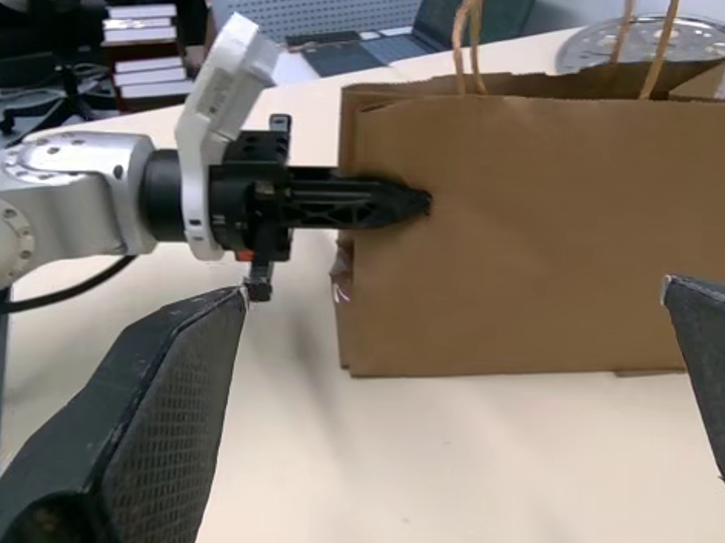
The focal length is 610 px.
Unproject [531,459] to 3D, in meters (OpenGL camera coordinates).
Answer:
(0.085, -0.094, -0.303)

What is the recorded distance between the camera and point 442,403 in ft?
1.084

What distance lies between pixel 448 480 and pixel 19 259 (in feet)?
0.746

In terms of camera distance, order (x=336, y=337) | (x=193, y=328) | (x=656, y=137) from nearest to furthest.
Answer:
(x=193, y=328), (x=656, y=137), (x=336, y=337)

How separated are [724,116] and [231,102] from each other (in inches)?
8.64

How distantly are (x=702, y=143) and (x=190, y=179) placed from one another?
23.5 centimetres

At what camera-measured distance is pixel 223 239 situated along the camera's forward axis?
0.961 feet

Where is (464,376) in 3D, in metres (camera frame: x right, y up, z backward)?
(0.057, -0.059, -0.342)

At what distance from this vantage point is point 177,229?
0.986 ft

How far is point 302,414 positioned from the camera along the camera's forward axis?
331 millimetres

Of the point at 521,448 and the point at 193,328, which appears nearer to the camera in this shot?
the point at 193,328

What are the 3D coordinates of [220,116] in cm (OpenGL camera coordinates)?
(-6.2, 6.8, -26.5)

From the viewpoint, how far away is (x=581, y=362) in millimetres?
331

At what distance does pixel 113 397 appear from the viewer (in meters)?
0.068

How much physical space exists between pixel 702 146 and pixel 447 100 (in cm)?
12.1

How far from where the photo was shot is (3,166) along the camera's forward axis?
28.1 cm

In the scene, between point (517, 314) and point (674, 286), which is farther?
point (517, 314)

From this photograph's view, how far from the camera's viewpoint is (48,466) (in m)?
0.061

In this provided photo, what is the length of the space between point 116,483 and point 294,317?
32.2cm

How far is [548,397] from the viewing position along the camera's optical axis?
0.327 m

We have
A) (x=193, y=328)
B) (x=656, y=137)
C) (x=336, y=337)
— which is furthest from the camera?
(x=336, y=337)

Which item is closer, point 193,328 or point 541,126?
point 193,328

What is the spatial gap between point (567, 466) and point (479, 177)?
0.149m
